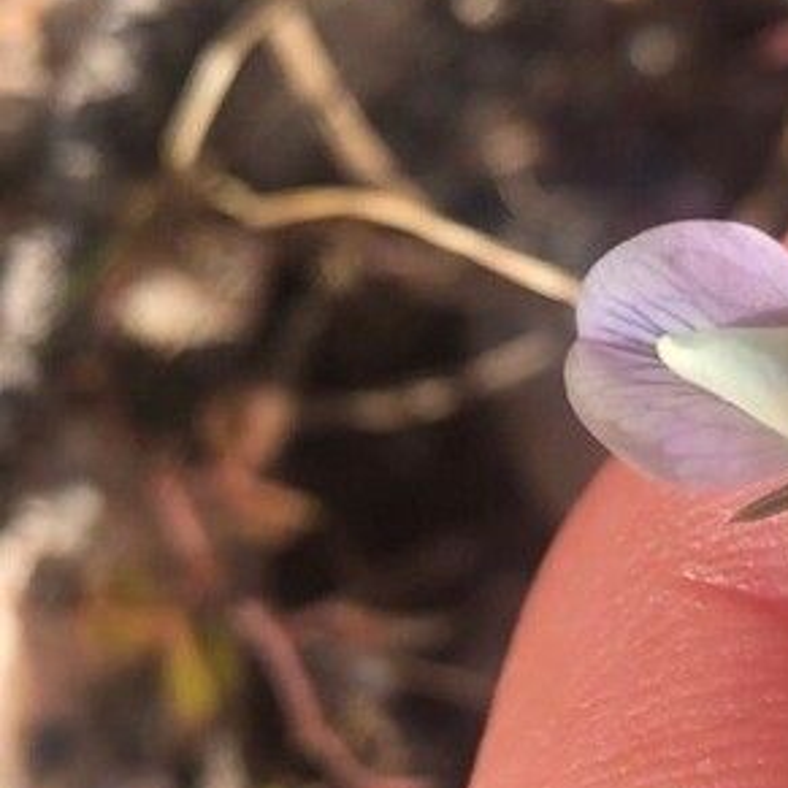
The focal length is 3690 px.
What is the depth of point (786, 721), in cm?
11.4
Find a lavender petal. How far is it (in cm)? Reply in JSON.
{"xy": [694, 285], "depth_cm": 10.4}
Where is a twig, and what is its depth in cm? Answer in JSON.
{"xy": [396, 223], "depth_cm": 14.3}
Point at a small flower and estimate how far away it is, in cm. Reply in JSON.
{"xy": [724, 364], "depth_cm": 10.2}
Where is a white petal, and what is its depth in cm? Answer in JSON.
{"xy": [786, 380], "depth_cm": 10.2}
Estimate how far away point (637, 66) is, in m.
0.15
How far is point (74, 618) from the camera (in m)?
0.14
